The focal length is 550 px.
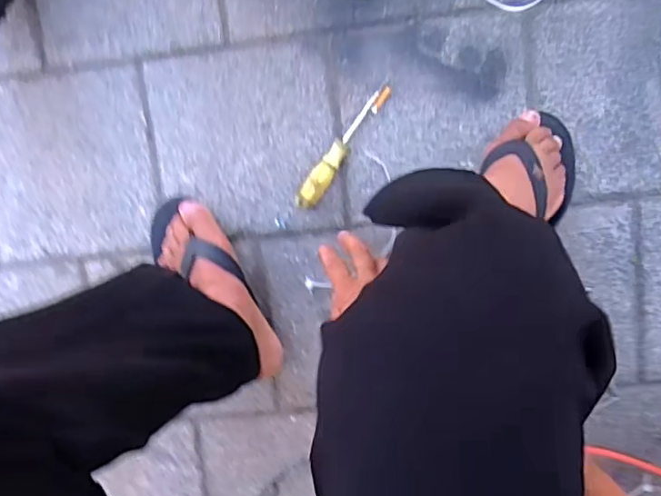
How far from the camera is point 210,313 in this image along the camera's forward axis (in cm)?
66.6

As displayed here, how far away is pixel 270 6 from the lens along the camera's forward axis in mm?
730

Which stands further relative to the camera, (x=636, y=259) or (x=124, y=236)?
(x=124, y=236)

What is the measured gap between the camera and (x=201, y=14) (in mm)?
742

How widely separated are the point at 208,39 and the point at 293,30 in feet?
0.36

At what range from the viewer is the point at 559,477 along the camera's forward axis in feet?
0.78

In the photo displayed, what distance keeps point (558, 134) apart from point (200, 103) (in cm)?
46.2

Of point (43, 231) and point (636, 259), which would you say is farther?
point (43, 231)

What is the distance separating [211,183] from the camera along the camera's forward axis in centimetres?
76.5

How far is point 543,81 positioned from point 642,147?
0.488 ft

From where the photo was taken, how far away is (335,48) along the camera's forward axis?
0.73 metres

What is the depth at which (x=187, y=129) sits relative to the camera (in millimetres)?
764

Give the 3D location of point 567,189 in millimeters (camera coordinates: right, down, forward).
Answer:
(292, -71, 663)

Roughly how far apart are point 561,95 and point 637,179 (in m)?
0.14

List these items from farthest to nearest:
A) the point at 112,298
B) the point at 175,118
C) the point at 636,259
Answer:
the point at 175,118
the point at 636,259
the point at 112,298

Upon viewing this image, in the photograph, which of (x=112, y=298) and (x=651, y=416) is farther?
(x=651, y=416)

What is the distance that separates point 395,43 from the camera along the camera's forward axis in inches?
27.93

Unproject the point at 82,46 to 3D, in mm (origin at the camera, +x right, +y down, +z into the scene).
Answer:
(-324, -262, 766)

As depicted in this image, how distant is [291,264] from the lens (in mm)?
762

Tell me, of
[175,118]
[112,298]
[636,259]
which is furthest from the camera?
[175,118]

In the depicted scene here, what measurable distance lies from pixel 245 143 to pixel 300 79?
0.11 metres

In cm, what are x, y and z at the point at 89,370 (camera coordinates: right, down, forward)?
(-19.8, 10.2, 46.3)

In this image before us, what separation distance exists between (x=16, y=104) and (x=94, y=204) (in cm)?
16.3
